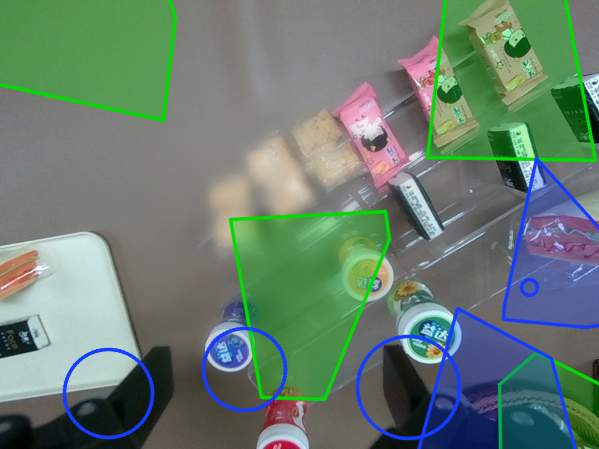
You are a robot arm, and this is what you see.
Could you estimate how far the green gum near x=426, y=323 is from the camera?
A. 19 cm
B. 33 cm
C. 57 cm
B. 33 cm
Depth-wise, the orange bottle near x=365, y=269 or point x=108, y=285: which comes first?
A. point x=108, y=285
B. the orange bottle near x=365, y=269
B. the orange bottle near x=365, y=269
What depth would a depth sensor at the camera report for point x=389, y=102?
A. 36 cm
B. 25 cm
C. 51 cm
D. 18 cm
C. 51 cm
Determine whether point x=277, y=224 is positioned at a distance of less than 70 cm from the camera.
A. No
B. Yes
B. Yes
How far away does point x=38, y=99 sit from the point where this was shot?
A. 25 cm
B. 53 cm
B. 53 cm
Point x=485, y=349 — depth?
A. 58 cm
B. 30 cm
A. 58 cm
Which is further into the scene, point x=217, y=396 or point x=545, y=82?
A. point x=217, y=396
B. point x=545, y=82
A. point x=217, y=396
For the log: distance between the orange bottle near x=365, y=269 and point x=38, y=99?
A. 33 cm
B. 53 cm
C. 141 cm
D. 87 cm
B. 53 cm
